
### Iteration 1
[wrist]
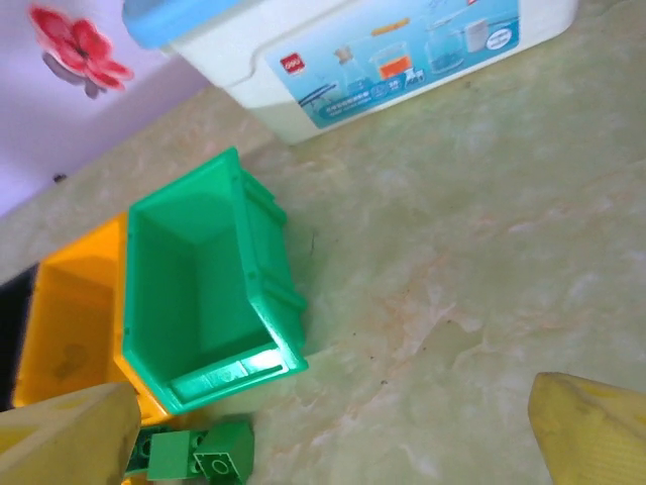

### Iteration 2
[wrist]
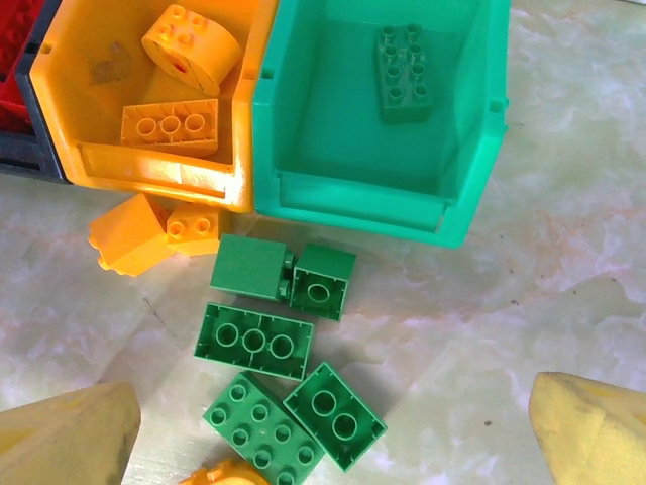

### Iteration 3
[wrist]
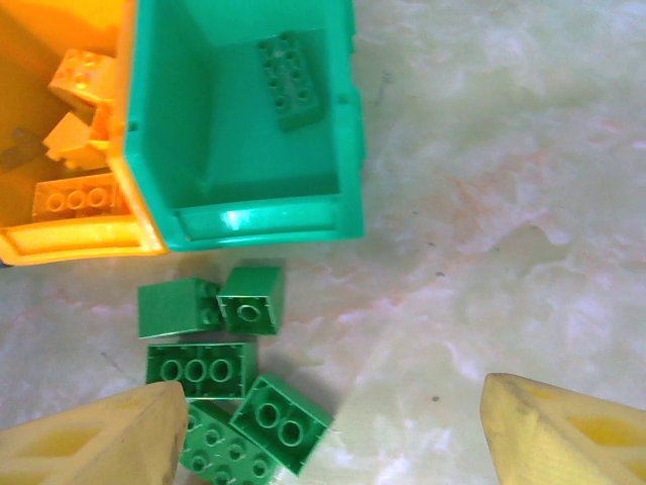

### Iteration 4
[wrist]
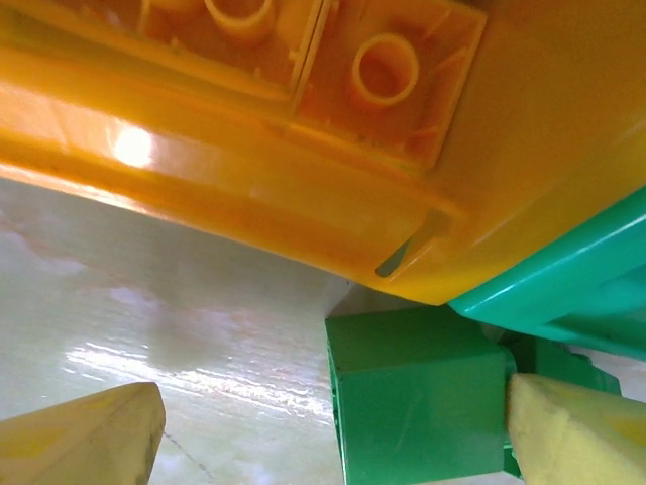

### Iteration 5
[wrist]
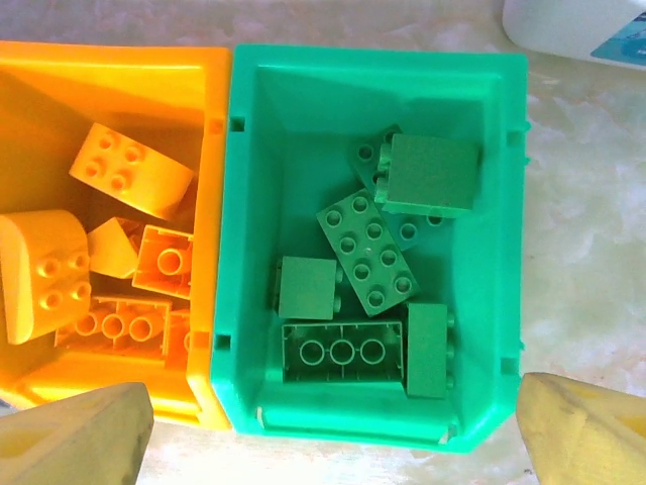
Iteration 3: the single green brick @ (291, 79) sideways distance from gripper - left 1 in
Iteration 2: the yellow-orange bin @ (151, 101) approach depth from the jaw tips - 9 in
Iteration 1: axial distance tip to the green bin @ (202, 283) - 10 in
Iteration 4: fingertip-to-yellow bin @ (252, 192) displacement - left 1 in / up 2 in / back 0 in
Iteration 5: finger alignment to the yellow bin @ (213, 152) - left 2 in / up 1 in
